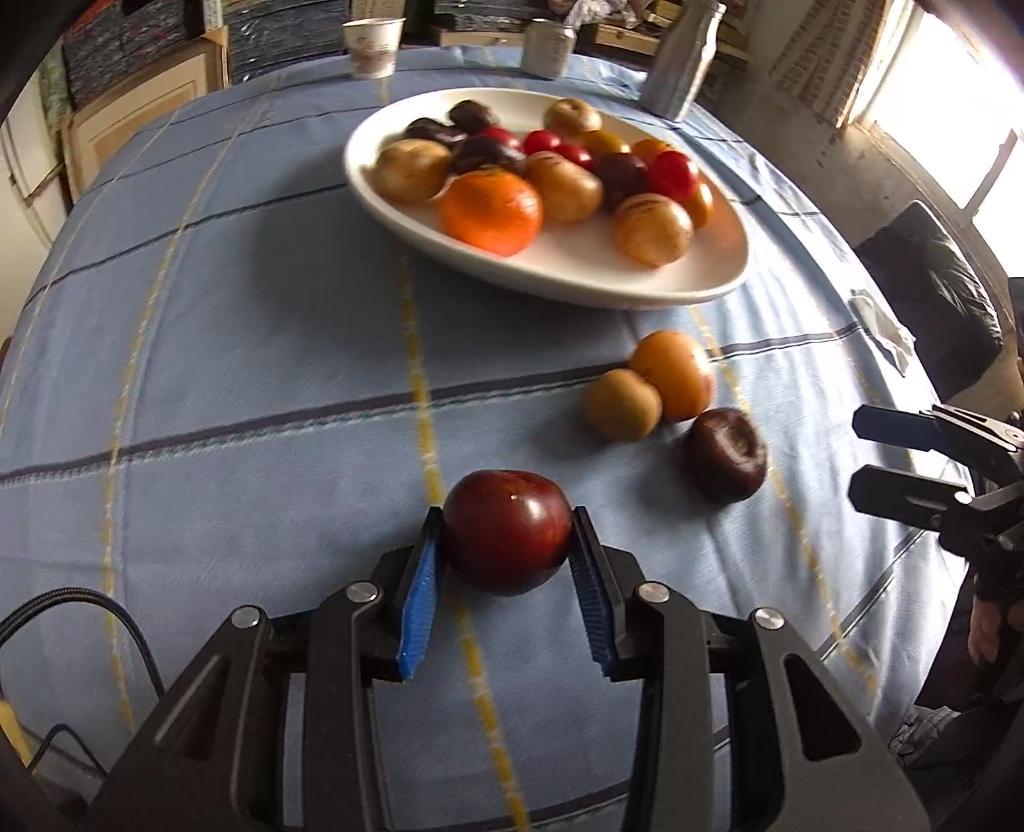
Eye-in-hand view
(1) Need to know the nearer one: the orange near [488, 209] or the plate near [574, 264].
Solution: The orange, by the look of it.
